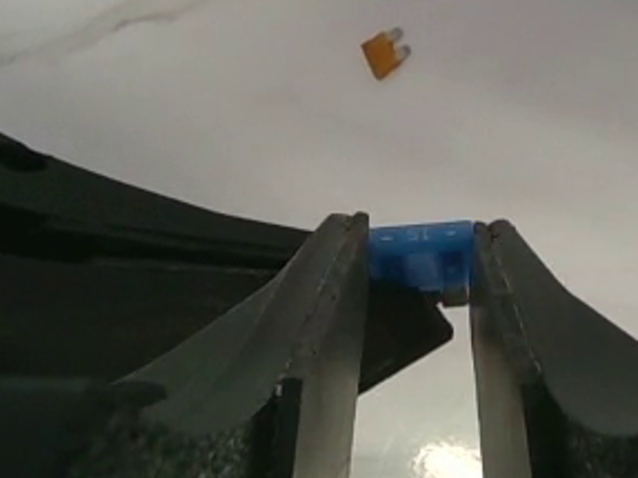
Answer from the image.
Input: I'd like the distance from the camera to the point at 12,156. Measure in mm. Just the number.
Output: 168
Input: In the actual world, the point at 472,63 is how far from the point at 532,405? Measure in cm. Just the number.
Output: 29.8
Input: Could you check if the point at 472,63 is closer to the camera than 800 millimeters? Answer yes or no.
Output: yes
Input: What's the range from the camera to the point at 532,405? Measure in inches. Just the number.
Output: 2.8
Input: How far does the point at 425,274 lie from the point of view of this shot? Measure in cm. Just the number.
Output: 14.9
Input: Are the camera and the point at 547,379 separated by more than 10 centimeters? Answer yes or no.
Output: no
